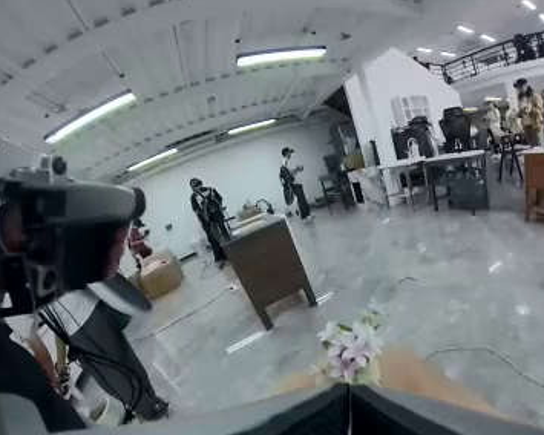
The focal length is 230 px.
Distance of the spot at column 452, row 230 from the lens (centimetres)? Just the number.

205.9

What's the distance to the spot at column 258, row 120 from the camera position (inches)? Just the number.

232.7

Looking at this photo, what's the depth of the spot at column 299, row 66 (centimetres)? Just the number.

381.0

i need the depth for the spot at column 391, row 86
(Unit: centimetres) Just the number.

425.6

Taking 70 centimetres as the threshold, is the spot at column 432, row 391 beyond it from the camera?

no

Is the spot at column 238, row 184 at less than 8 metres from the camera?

yes

